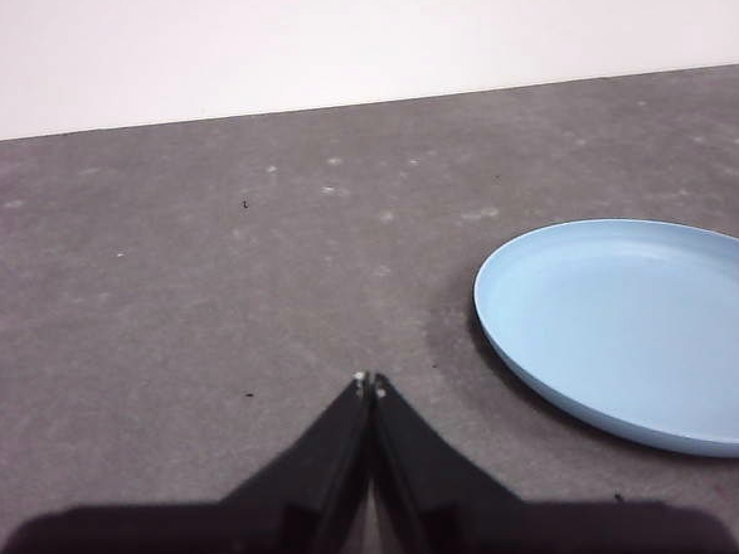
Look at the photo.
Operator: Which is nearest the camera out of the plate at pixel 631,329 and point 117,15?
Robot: the plate at pixel 631,329
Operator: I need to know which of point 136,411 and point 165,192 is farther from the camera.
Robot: point 165,192
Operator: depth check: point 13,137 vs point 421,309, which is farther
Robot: point 13,137
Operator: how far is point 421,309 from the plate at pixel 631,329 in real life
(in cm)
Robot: about 12.3 cm
